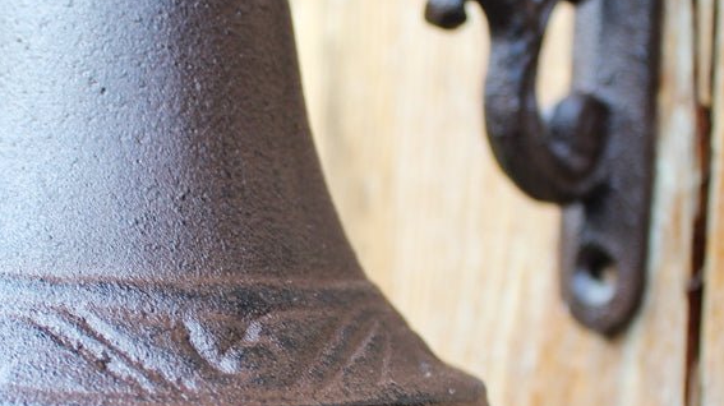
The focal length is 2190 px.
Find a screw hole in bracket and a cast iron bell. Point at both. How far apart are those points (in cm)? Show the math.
Screw hole in bracket: pixel (595, 276), depth ≈ 45.8 cm
Cast iron bell: pixel (129, 212), depth ≈ 34.4 cm
Difference across the image ≈ 9.4 cm
Depth difference = 45.8 − 34.4 = 11.4 cm
Straight-line distance = √(difference across the image² + depth difference²) = √(9.4² + 11.4²) = 14.8 cm
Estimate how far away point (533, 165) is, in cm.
42.7
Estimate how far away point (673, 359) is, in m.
0.440
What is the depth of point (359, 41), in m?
0.581
